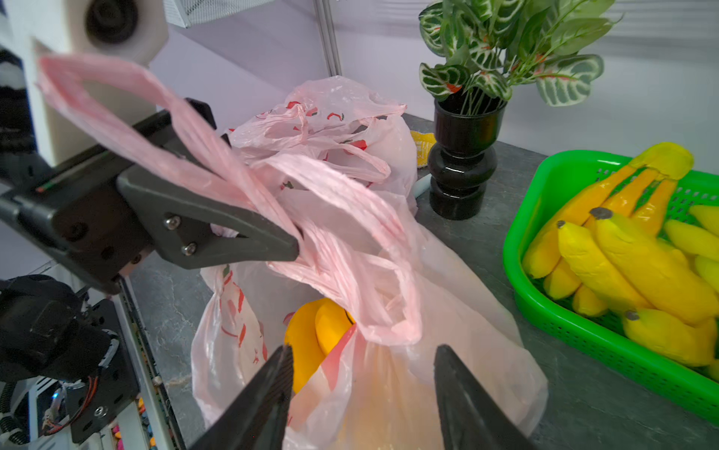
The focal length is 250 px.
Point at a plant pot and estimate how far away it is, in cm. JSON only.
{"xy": [463, 156], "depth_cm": 36.2}
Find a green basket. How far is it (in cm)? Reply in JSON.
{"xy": [567, 171], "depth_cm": 36.8}
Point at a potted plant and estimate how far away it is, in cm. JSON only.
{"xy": [505, 42], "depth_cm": 25.4}
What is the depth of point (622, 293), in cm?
23.7
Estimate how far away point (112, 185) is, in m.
0.109
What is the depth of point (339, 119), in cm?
62.6
